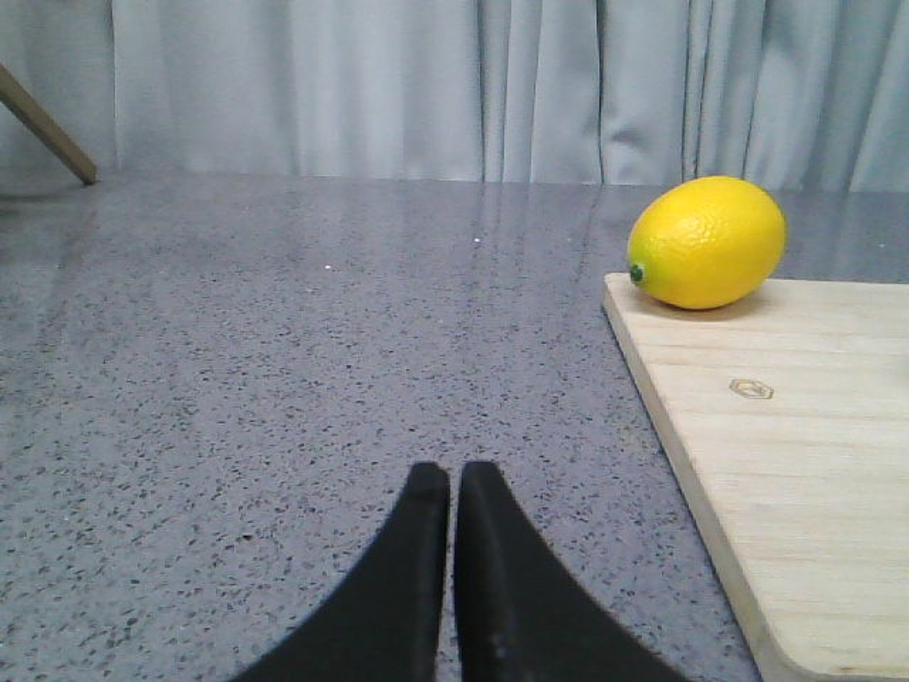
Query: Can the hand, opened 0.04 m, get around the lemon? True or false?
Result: false
